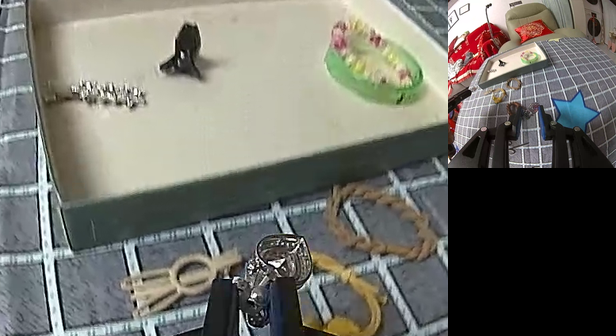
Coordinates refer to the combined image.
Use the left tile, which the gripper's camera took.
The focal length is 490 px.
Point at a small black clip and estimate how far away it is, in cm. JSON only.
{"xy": [185, 53], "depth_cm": 30.4}
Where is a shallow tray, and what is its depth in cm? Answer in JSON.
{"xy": [282, 180], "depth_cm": 24.3}
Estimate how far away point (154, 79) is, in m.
0.307
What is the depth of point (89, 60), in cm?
31.2
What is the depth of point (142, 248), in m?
0.225
